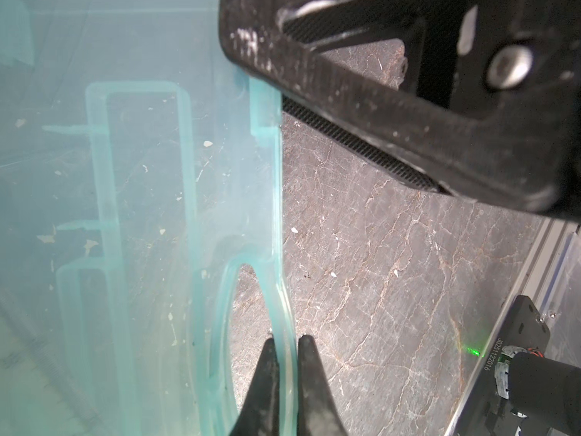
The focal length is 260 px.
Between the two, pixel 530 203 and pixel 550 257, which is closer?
pixel 530 203

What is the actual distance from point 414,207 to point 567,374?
0.209 meters

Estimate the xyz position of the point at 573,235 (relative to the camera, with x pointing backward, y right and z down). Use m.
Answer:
(-0.442, 0.480, 0.028)

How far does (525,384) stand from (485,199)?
14.19 inches

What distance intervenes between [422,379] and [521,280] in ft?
0.723

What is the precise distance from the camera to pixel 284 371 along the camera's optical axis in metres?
0.079

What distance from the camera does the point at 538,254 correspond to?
396 mm

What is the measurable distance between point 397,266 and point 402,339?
0.234 feet

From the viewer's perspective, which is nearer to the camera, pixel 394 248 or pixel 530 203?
pixel 530 203

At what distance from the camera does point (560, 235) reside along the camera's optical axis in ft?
1.399

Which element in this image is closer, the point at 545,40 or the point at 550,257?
the point at 545,40

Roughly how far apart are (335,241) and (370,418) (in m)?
0.160

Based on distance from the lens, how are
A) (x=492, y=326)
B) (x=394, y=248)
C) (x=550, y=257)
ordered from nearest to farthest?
(x=394, y=248) < (x=492, y=326) < (x=550, y=257)

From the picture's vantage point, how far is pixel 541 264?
395 millimetres

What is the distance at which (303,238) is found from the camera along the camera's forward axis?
9.69 inches

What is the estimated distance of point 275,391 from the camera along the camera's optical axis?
7.0 centimetres

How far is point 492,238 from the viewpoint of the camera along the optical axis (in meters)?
0.360

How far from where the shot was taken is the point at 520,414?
1.038 feet

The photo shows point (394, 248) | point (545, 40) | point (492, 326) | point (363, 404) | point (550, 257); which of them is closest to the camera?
point (545, 40)

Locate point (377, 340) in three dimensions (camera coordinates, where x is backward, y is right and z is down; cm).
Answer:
(-26.6, 8.8, 11.6)

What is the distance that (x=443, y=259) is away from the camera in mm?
317

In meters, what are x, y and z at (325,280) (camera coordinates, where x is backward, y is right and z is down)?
(-0.251, 0.033, 0.056)

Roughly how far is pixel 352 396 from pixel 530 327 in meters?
0.282
